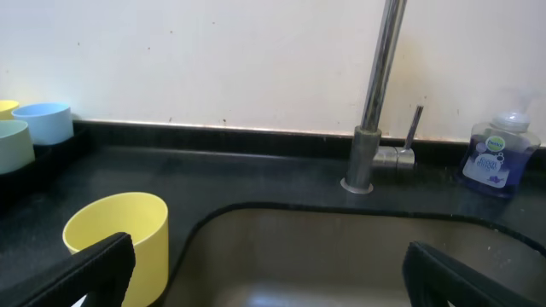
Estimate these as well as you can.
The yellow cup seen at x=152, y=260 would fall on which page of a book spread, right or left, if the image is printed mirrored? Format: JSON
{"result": "right"}
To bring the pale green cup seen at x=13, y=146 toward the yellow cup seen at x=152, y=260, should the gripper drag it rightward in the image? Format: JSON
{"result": "yes"}
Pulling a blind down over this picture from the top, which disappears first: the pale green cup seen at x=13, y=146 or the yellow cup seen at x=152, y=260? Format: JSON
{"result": "the pale green cup"}
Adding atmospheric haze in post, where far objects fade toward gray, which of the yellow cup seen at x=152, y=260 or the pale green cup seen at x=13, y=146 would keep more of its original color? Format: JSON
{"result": "the yellow cup"}
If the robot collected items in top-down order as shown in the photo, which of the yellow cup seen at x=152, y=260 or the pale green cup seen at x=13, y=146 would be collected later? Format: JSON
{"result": "the yellow cup"}
